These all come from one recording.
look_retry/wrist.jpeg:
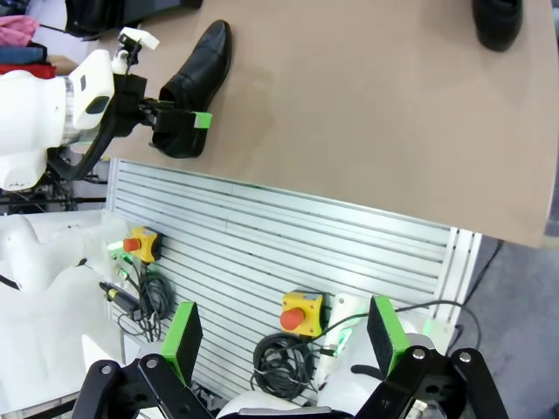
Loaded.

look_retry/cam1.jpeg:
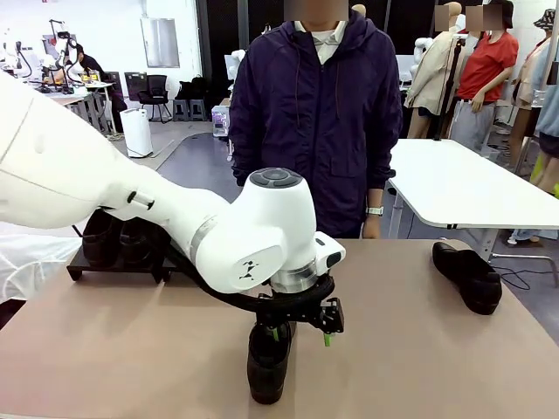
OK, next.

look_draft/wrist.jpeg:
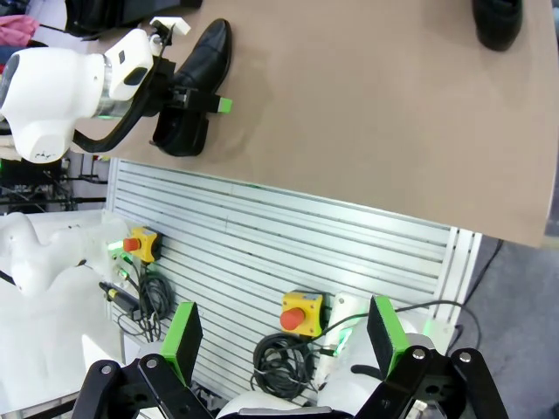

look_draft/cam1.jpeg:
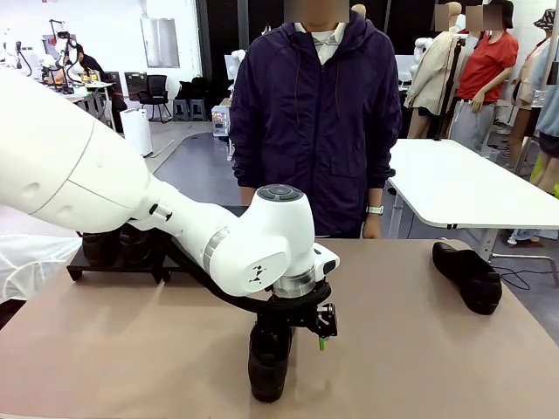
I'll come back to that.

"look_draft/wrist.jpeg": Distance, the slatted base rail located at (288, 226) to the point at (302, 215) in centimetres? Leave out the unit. 4
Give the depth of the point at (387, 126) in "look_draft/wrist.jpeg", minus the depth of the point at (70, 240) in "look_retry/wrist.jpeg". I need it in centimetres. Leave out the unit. -31
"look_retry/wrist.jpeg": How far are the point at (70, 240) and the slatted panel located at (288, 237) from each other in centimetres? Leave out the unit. 59
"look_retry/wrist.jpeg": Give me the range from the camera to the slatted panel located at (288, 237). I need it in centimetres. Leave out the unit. 66
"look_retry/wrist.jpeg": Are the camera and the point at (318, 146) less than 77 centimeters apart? Yes.
